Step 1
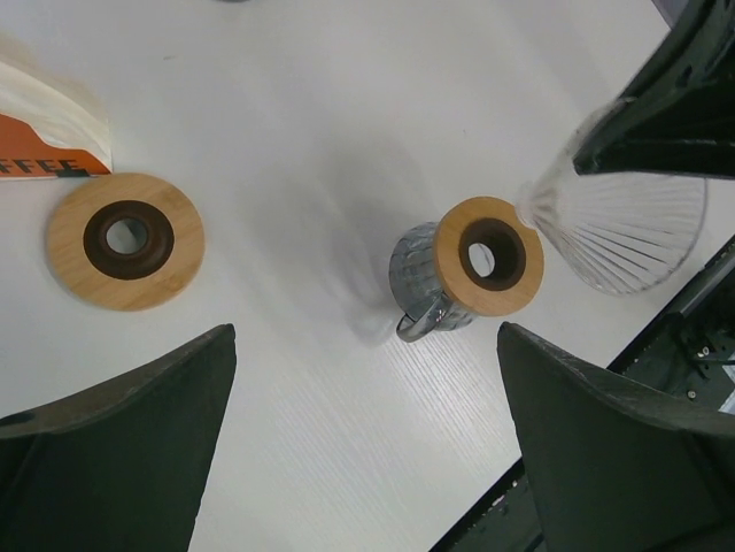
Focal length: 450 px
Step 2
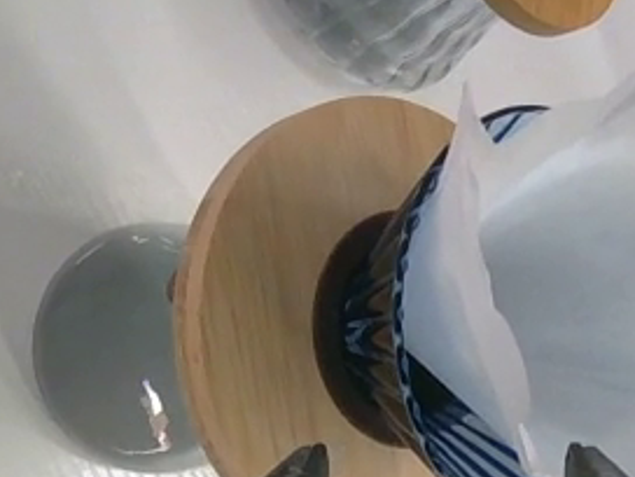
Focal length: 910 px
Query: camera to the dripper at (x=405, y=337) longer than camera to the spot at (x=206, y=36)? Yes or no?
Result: No.
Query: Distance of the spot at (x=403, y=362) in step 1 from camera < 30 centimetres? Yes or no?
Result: No.
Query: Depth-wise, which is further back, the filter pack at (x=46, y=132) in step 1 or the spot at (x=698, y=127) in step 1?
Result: The filter pack at (x=46, y=132) in step 1.
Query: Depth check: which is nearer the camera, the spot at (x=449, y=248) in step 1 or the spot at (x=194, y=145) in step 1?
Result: The spot at (x=449, y=248) in step 1.
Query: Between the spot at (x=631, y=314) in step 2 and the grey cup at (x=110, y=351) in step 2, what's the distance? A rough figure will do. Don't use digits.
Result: Twenty centimetres.
